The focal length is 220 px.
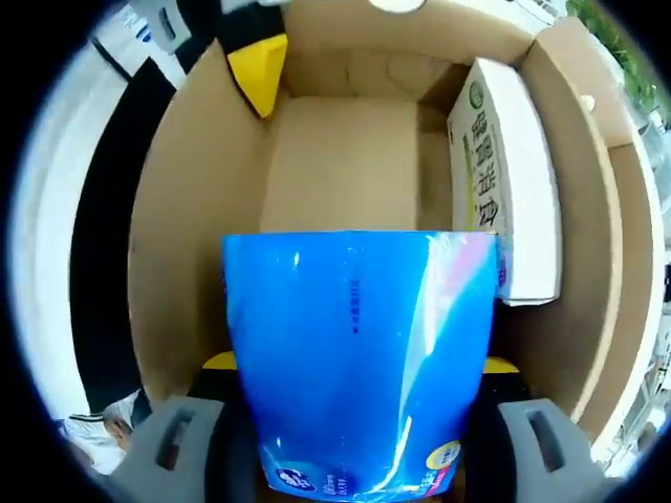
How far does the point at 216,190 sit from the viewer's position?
0.083 meters

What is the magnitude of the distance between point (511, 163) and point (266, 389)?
0.386 ft

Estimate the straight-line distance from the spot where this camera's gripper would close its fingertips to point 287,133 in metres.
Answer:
0.149

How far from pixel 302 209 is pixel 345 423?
4.39 inches

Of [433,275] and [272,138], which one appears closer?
[433,275]

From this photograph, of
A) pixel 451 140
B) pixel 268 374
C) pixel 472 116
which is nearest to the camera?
pixel 268 374

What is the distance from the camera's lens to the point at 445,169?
0.125 metres

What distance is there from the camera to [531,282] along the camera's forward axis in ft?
0.191

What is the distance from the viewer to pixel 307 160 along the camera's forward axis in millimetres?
128

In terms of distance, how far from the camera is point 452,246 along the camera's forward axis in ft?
0.207

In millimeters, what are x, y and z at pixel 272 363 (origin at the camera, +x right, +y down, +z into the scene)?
(-26, 34, 62)

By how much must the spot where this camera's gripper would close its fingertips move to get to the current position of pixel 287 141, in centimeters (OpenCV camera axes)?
(-5.4, -13.1, 0.1)

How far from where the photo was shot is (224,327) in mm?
97

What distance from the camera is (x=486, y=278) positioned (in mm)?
63

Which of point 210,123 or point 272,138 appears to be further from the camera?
point 272,138

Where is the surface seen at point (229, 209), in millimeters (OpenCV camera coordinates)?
(-61, -23, 95)

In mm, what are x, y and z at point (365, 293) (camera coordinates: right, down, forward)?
(4, 11, 62)

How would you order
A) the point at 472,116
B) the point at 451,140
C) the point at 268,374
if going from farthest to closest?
the point at 451,140 → the point at 472,116 → the point at 268,374

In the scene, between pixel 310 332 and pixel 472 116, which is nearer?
pixel 310 332

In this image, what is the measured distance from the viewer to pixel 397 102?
126mm

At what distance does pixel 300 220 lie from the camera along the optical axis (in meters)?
0.126

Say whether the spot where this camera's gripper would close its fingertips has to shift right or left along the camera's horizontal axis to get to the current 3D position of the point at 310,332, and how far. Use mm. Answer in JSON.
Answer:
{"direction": "left", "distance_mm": 24}

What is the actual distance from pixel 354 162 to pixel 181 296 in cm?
11.6

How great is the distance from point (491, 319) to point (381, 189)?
9.3 centimetres

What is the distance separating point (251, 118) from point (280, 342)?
0.111 metres

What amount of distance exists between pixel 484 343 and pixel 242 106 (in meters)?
0.148
